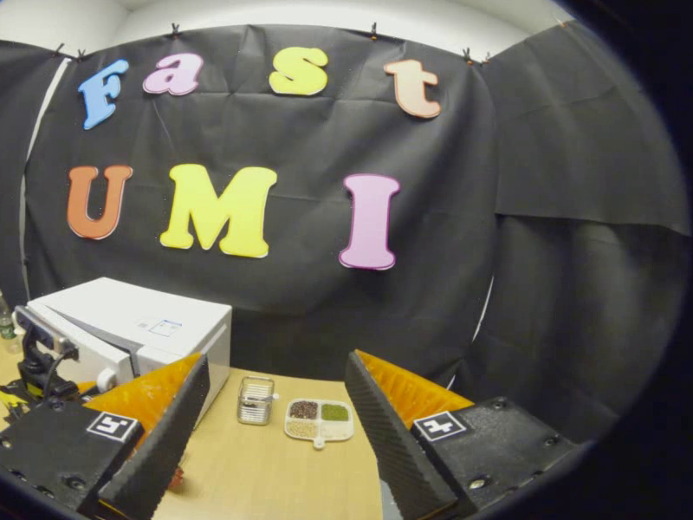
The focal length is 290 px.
Pick the farther one: the surface at (75, 299) or the surface at (384, 98). surface at (384, 98)
Pick the farther one: the surface at (173, 201) or the microwave near (144, 325). surface at (173, 201)
the depth at the surface at (205, 198) (mm)? Digits only. 762
How far would I have to move to get from the surface at (173, 201) to the microwave near (144, 325) in a straight line (mm)? Digits only. 516
